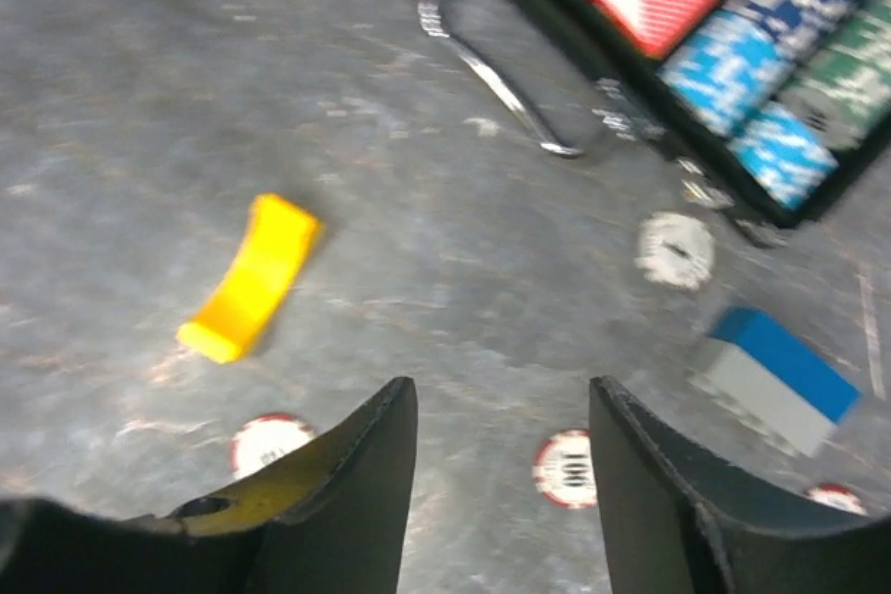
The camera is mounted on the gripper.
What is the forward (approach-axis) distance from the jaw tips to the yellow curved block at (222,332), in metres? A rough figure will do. About 0.09 metres, forward only.
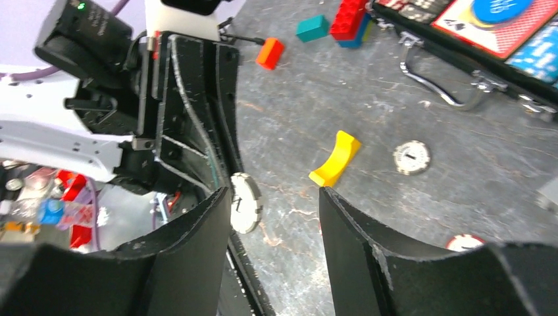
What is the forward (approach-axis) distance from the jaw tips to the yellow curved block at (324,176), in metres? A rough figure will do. About 0.14 metres, forward only.
